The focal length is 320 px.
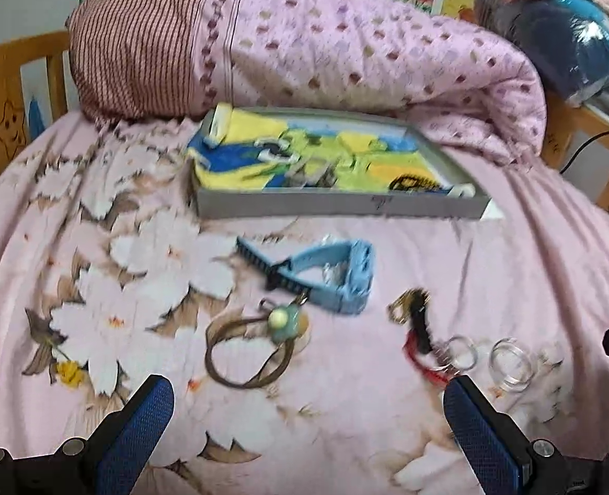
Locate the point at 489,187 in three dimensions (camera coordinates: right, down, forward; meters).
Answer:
(0.298, -0.105, 0.456)

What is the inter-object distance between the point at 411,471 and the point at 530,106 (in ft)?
2.162

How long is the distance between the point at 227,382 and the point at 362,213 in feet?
0.726

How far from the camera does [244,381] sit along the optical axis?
6.75 inches

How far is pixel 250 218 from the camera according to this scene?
0.994ft

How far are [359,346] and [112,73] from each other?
0.525m

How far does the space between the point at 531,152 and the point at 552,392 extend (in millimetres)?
528

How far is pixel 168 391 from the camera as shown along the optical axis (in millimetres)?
96

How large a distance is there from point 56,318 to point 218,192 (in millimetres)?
175

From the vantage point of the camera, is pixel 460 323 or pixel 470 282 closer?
pixel 460 323

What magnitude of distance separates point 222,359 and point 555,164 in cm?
79.0

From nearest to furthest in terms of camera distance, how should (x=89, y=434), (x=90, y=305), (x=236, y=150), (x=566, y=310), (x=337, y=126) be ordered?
(x=89, y=434)
(x=90, y=305)
(x=566, y=310)
(x=236, y=150)
(x=337, y=126)

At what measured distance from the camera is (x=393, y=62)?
440mm

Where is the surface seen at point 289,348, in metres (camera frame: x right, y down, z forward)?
(-0.009, 0.063, 0.194)

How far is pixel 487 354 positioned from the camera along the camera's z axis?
21.1cm

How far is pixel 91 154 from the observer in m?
0.351

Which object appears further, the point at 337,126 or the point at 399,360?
the point at 337,126

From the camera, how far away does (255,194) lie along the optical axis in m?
0.288

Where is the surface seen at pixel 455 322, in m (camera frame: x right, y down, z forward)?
(0.122, 0.058, 0.234)

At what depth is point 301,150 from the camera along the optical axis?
0.440 meters

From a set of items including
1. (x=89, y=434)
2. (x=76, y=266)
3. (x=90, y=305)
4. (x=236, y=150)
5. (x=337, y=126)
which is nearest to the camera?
(x=89, y=434)

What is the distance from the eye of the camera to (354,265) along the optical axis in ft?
0.711
